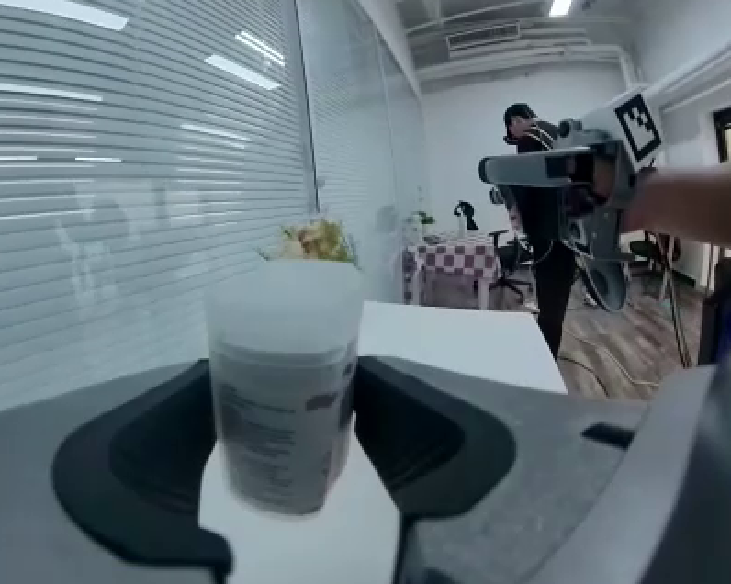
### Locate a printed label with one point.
[283, 408]

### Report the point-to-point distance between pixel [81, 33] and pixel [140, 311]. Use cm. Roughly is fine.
~43 cm

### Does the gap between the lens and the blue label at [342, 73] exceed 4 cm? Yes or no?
blue label not visible

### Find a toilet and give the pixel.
not in the image

